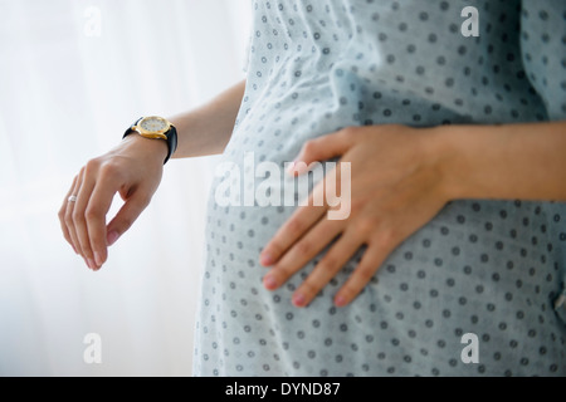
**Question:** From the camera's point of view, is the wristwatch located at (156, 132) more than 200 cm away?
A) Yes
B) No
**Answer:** B) No

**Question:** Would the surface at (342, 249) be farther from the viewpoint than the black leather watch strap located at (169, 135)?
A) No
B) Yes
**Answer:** A) No

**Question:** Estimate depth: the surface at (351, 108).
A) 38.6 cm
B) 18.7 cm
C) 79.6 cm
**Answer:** C) 79.6 cm

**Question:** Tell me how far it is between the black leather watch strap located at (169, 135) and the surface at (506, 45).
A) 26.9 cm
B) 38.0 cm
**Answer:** B) 38.0 cm

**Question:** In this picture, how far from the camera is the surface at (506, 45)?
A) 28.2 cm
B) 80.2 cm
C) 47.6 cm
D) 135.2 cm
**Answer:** B) 80.2 cm

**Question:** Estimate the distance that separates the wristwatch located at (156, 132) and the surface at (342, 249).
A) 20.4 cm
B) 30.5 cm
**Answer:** B) 30.5 cm

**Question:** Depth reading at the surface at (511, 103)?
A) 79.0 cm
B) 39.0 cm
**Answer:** A) 79.0 cm

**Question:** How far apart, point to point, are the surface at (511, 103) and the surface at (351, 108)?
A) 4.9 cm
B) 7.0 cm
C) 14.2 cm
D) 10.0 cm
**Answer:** C) 14.2 cm

